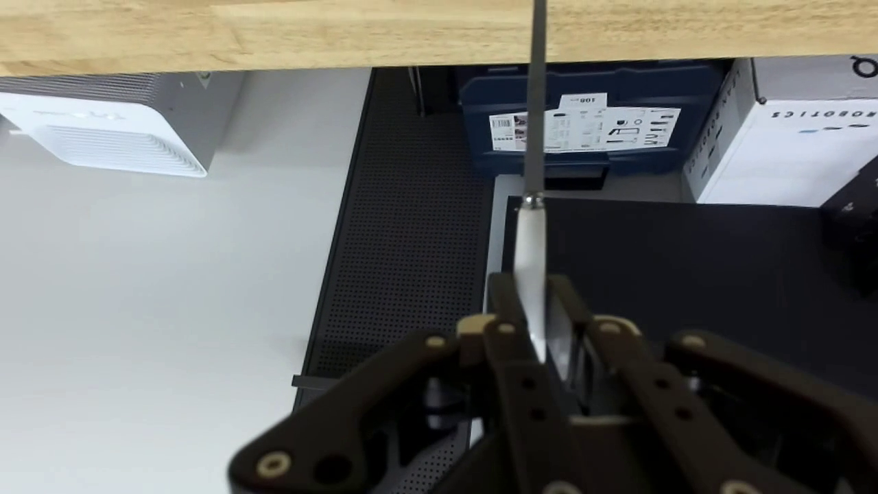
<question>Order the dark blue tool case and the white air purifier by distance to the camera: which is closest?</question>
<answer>The dark blue tool case.</answer>
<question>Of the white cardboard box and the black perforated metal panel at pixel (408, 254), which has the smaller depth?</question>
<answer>The white cardboard box.</answer>
